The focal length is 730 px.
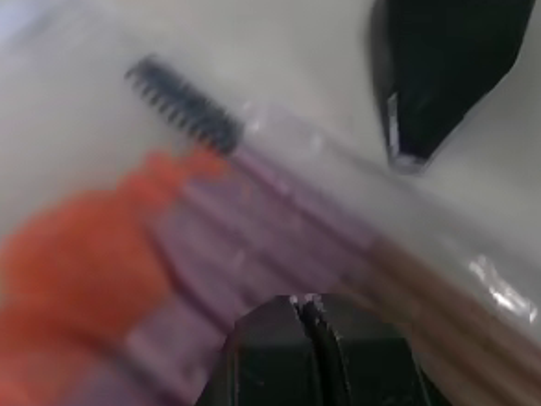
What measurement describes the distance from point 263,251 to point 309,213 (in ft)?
0.039

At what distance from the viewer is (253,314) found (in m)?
0.090

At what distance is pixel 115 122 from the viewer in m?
0.129

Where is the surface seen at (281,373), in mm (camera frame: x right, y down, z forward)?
(1, 16, 69)

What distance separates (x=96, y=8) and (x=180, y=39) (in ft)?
0.059

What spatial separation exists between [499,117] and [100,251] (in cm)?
8.2

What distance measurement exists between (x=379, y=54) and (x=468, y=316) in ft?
0.195

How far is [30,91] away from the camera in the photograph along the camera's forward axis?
5.14 inches

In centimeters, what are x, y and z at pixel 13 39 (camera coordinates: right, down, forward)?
(-4.8, -3.1, 13.8)

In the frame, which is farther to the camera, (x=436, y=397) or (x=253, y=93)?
(x=253, y=93)

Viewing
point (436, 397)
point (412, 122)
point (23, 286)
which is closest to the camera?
point (436, 397)

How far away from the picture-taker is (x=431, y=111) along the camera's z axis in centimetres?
13.7

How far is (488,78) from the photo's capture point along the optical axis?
141mm

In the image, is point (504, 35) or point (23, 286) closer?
point (23, 286)

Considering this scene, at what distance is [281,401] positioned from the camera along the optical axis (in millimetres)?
65

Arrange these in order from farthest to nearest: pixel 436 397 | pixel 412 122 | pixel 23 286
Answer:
pixel 412 122
pixel 23 286
pixel 436 397

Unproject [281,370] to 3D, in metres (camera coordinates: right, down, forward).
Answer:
(0.001, 0.016, 0.069)

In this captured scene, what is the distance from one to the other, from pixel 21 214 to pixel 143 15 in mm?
53

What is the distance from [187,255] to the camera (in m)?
0.115

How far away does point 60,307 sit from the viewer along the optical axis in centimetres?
10.6

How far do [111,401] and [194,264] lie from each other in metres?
0.026

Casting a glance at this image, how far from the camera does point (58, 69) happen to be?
0.443ft

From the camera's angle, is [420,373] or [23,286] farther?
[23,286]
